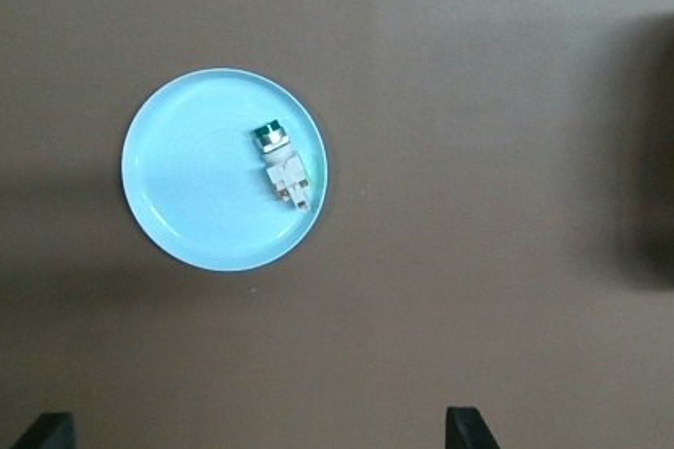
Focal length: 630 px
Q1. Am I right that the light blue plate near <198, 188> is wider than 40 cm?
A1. no

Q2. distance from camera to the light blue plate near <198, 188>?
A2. 57.9 cm

